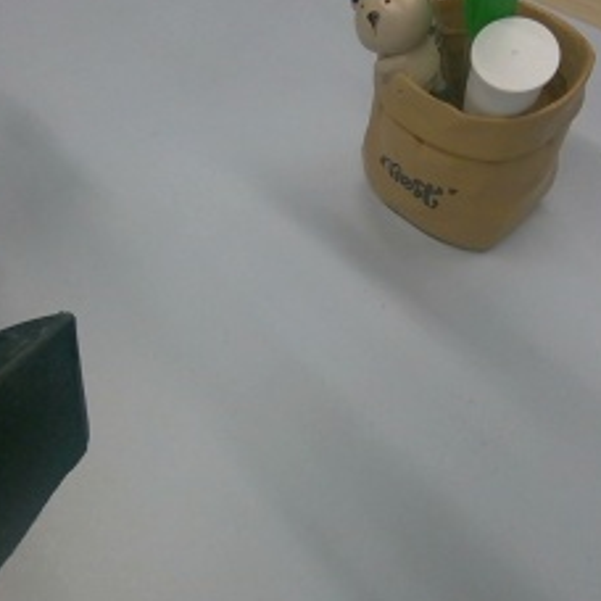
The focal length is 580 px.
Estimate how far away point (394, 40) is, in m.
0.20
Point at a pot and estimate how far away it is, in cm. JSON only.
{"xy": [462, 167], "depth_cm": 21.4}
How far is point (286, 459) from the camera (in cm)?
21.5
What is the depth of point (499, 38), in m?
0.18
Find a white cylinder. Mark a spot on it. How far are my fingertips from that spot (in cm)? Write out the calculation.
Where the fingertips would meet: at (355, 330), depth ≈ 11.2 cm
White cylinder: at (507, 64), depth ≈ 17.8 cm
Ahead = object depth - fingertip depth = 17.8 - 11.2 = 6.6 cm
Right of the fingertips ≈ 5.3 cm
Down from the fingertips ≈ -7.9 cm
Total distance = √(ahead² + right² + down²) = √(6.6² + 5.3² + (-7.9)²) = 11.6 cm
